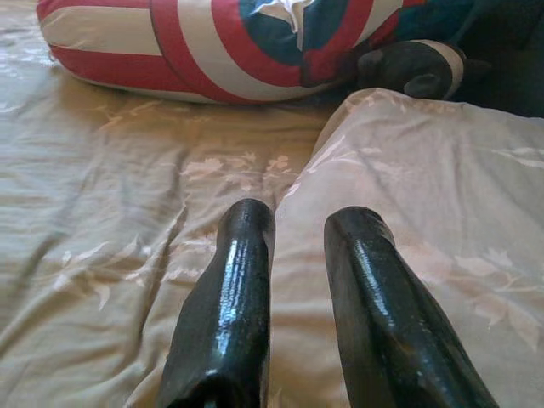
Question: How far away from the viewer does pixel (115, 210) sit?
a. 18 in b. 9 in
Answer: a.

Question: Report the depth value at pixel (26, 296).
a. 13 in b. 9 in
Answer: a.

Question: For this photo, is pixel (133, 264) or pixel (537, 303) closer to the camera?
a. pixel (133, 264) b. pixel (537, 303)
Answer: b.

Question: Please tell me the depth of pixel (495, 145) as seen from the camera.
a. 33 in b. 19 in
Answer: b.

